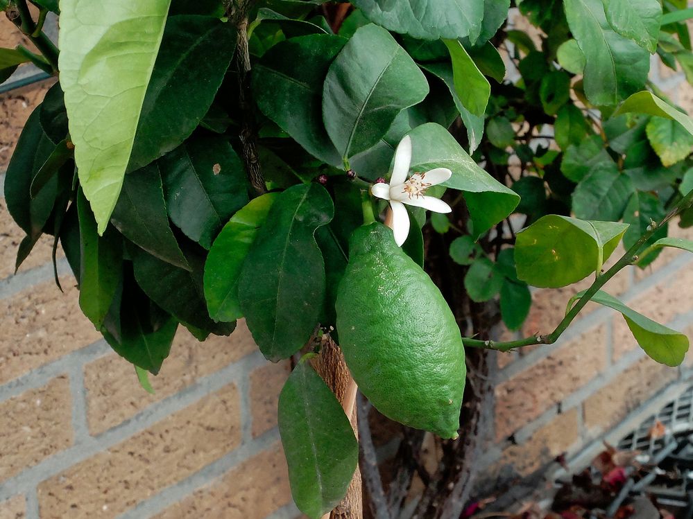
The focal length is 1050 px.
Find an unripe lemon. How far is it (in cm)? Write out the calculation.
Pixel: (400, 335)
Edges: (358, 229), (444, 437)
Size in pixels = sqrt((444 - 358)**2 + (437 - 229)**2) = 225 px
Physical size ~ 9.0 cm
Distance from the camera = focal length * physical size / size in pixels = 1050 * 9.0 / 225 = 42.0 cm
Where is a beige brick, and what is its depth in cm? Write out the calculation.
Pixel: (145, 461)
Edges: (41, 515), (239, 412)
Size in pixels = sqrt((239 - 41)**2 + (515 - 412)**2) = 223 px
Physical size ~ 18.3 cm
Distance from the camera = focal length * physical size / size in pixels = 1050 * 18.3 / 223 = 86.2 cm
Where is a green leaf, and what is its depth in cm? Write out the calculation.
Pixel: (286, 272)
Edges: (270, 358), (303, 185)
Size in pixels = sqrt((303 - 270)**2 + (358 - 185)**2) = 176 px
Physical size ~ 7.7 cm
Distance from the camera = focal length * physical size / size in pixels = 1050 * 7.7 / 176 = 45.9 cm
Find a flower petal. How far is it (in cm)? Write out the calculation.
Pixel: (401, 161)
Edges: (395, 185), (407, 135)
Size in pixels = sqrt((407 - 395)**2 + (185 - 135)**2) = 51 px
Physical size ~ 2.1 cm
Distance from the camera = focal length * physical size / size in pixels = 1050 * 2.1 / 51 = 43.2 cm
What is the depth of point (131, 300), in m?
0.553
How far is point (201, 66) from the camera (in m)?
0.440
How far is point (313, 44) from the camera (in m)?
0.459
